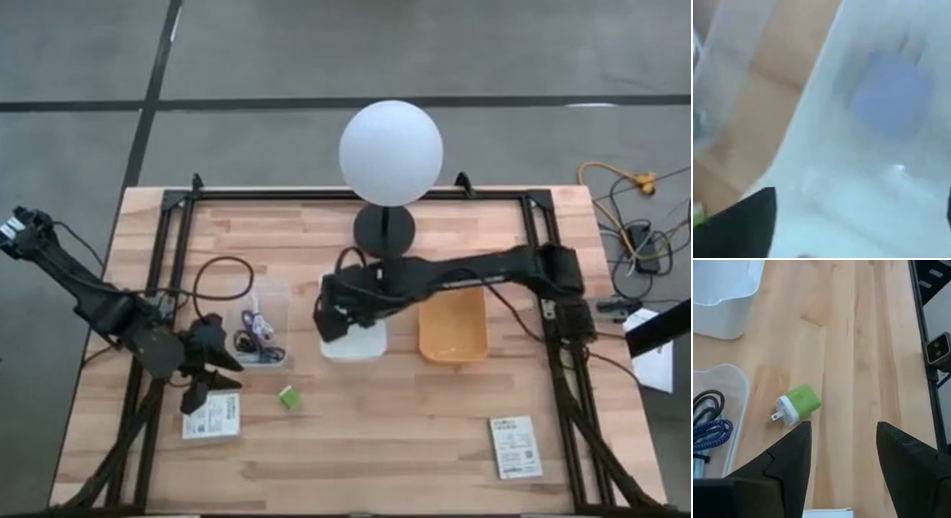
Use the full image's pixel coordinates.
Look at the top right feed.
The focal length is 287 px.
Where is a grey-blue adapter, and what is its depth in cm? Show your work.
Pixel: (893, 96)
Edge pixels: (875, 131), (911, 59)
Size in pixels = √((911 − 875)² + (131 − 59)²) = 80 px
True size ≈ 5.6 cm
Depth = focal length × true size / size in pixels = 287 × 5.6 / 80 = 20.1 cm
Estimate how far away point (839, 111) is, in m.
0.221
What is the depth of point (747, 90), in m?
0.243
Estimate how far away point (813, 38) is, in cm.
22.0
